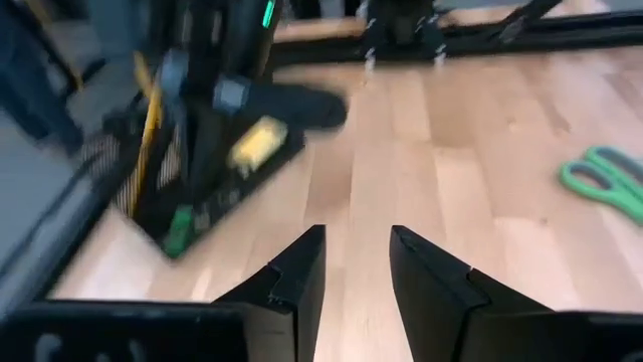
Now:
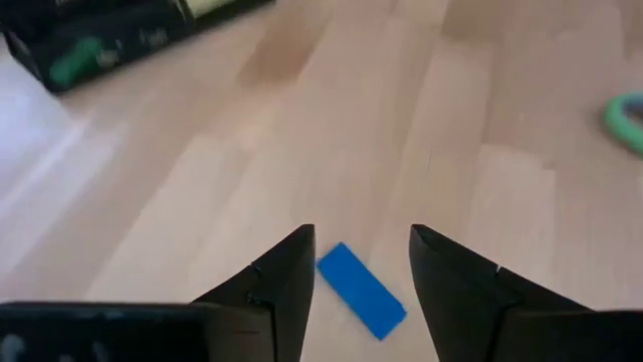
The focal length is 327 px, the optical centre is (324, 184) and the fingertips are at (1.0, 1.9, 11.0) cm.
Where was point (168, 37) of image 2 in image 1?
[240, 194]
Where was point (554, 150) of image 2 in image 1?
[542, 211]
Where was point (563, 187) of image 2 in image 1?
[560, 239]
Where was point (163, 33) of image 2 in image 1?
[236, 192]
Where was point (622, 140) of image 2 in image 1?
[580, 192]
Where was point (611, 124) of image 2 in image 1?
[568, 183]
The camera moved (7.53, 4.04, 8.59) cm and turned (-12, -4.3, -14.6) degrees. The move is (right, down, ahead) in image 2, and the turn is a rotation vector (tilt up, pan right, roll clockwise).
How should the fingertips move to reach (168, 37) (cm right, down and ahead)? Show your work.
Same point in image 1: (240, 194)
Lens distortion: small
Corrected for the turn = (240, 194) rotated by (12, 4.3, 14.6) degrees = (273, 107)
Disparity in x = 273 - 168 = 105 px
Pixels from centre = 273 - 324 = -51 px
Depth = (focal length · move right - pixels from centre · move ahead) / disparity = (327 · 7.53 - (-51) · 8.59) / 105 = (2462.31 - (-438.09)) / 105 = 2900.4 / 105 = 27.6 cm
Right of the camera ≈ -13.4 cm
Down from the camera ≈ -12.5 cm
Offset = (right, down, depth) - fingertips = (-13.4, -12.5, 27.6) - (1.0, 1.9, 11.0) = (-14.4, -14.4, 16.6) cm
If I closed now, would that point be between the fingertips? no
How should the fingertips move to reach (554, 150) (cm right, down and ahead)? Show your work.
Same point in image 1: (542, 211)
Lens distortion: small
Corrected for the turn = (542, 211) rotated by (12, 4.3, 14.6) degrees = (570, 202)
Disparity in y = 202 - 150 = 52 px
Pixels from centre = 202 - 184 = 18 px
Depth = (focal length · move down - pixels from centre · move ahead) / disparity = (327 · 4.04 - 18 · 8.59) / 52 = (1321.08 - 154.62) / 52 = 1166.46 / 52 = 22.4 cm
Right of the camera ≈ 16.0 cm
Down from the camera ≈ -2.3 cm
Offset = (right, down, depth) - fingertips = (16.0, -2.3, 22.4) - (1.0, 1.9, 11.0) = (15.0, -4.2, 11.4) cm
If I closed now, would that point be between the fingertips? no
